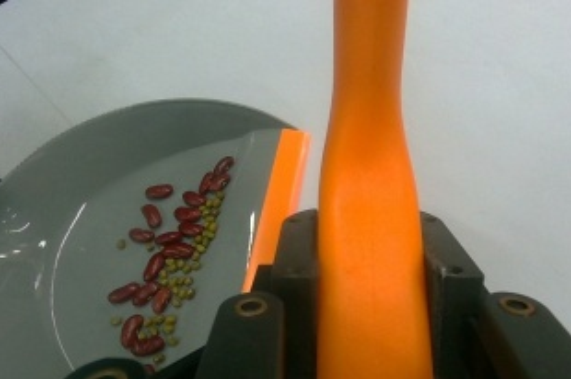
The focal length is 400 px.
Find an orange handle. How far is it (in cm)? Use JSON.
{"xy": [374, 376], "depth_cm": 7.3}
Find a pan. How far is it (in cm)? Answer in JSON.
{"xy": [46, 256], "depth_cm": 22.5}
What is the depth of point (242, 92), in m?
0.268
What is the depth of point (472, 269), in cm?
7.7
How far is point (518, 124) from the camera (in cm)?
22.4
